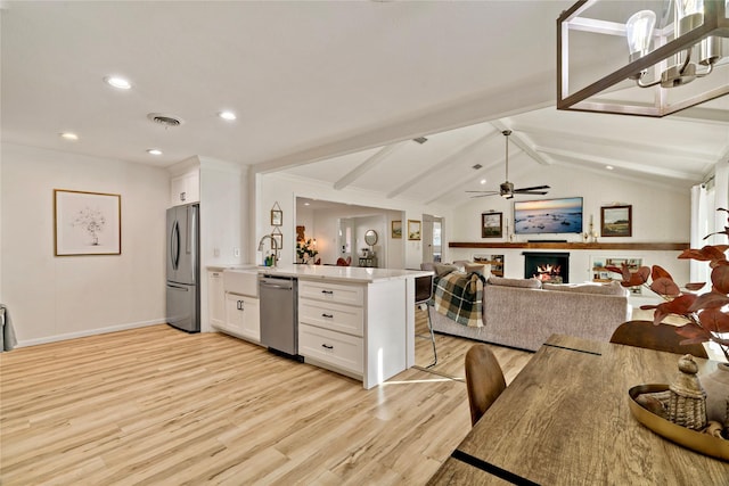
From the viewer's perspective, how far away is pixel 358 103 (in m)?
2.69

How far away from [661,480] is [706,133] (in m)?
4.22

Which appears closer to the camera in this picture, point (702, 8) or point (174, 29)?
point (702, 8)

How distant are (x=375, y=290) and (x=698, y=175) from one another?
19.5 feet

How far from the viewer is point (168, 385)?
2730 millimetres

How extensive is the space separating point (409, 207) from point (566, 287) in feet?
16.2

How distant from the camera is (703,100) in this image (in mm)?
968

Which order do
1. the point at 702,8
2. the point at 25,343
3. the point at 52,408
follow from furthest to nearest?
the point at 25,343
the point at 52,408
the point at 702,8

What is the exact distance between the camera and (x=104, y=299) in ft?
14.1

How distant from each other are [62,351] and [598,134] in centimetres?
706

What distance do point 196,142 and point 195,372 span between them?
2447mm

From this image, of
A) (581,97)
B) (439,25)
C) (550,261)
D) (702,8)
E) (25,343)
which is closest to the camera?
(702,8)

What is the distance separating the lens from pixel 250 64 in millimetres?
2090

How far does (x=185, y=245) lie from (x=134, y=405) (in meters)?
2.41

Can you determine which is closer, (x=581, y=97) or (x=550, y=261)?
(x=581, y=97)

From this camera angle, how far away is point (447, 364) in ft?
10.4

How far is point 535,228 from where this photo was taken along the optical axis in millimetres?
8188

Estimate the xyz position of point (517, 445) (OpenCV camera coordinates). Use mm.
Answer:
(349, 462, 745)

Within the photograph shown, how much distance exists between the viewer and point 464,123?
2748 mm

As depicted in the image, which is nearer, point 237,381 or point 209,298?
point 237,381

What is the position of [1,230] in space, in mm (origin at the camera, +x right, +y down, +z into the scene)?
(-4020, -139, 3623)

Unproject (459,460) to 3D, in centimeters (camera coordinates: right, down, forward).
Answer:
(20, 46, 70)

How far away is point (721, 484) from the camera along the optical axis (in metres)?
0.61
